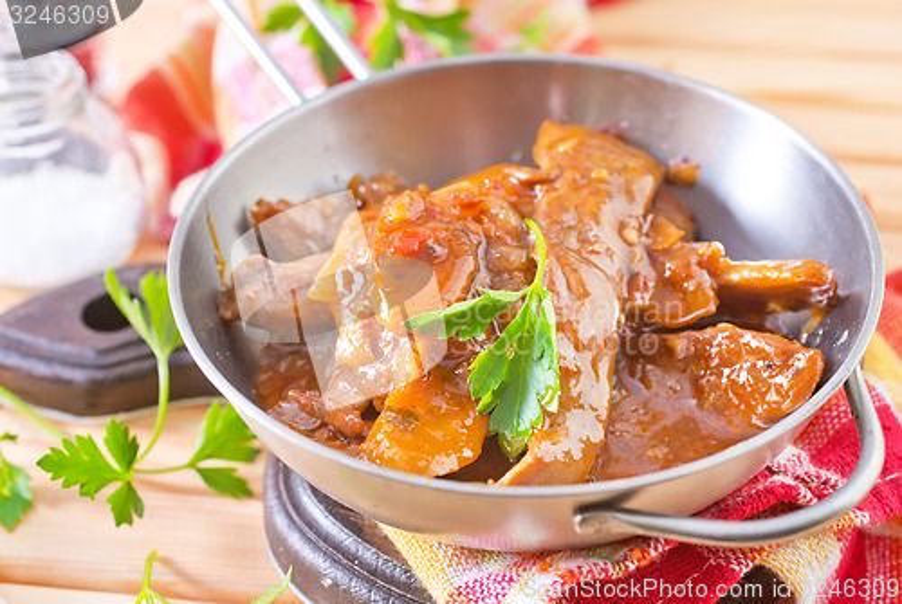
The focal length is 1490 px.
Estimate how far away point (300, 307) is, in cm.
46.9
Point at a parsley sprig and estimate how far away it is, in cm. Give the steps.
Position in the image: (127, 446)
Endpoints: (130, 523), (165, 276)
Size in pixels = √((165 − 130)² + (523 − 276)²) = 249 px
Physical size ≈ 8.3 cm
Depth = focal length × physical size ÷ size in pixels = 1490 × 8.3 ÷ 249 = 49.7 cm
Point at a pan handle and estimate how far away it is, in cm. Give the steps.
Position in the image: (780, 521)
Endpoints: (581, 532), (884, 453)
Size in pixels = √((884 − 581)² + (532 − 453)²) = 313 px
Physical size ≈ 8.1 cm
Depth = focal length × physical size ÷ size in pixels = 1490 × 8.1 ÷ 313 = 38.6 cm
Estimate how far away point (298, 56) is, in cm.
64.9
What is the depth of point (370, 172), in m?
0.538
